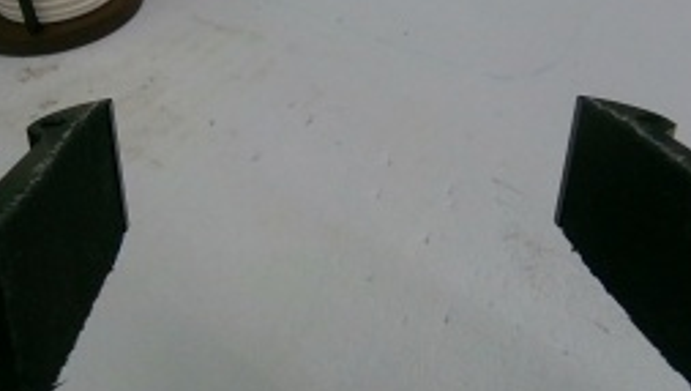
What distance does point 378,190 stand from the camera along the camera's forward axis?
0.790 feet

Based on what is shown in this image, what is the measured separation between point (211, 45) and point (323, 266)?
0.16 metres

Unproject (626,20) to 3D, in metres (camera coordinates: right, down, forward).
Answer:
(0.152, -0.095, 0.331)

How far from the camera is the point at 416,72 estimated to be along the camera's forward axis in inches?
11.61

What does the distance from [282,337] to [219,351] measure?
21 mm

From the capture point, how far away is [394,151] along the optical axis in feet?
0.84

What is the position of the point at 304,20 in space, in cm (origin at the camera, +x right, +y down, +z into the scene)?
(-2.3, -9.8, 32.6)

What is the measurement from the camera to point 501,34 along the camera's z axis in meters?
0.32

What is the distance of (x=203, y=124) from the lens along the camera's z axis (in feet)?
0.87

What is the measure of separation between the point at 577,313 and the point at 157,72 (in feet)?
0.71

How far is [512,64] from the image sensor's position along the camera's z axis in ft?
0.99

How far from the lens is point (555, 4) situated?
34.2cm

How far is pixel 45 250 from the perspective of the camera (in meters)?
0.08

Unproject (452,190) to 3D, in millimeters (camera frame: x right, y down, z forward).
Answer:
(42, -2, 242)

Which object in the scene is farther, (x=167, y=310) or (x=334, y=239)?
(x=334, y=239)

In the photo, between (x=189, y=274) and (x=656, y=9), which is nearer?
(x=189, y=274)

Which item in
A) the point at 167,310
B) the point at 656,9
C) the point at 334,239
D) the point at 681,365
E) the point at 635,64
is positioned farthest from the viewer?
the point at 656,9

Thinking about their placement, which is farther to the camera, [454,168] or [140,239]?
[454,168]

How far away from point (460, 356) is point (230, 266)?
3.29 inches

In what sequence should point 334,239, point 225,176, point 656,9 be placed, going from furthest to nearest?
point 656,9, point 225,176, point 334,239

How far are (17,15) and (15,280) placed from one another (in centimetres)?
28.3

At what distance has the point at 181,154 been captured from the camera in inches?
9.91

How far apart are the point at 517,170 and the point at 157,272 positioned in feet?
0.49
